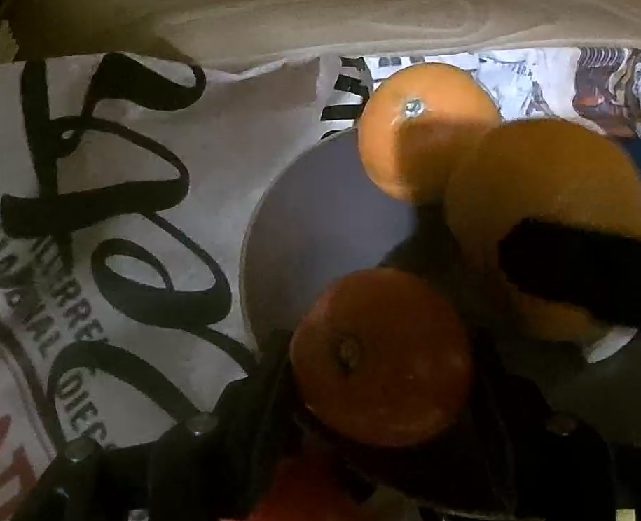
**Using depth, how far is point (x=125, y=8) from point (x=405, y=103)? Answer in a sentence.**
I get 13.8 centimeters.

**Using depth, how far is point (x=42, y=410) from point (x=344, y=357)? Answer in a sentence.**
I get 12.5 centimeters.

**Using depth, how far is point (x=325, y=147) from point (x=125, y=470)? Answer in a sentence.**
I get 16.1 centimeters.

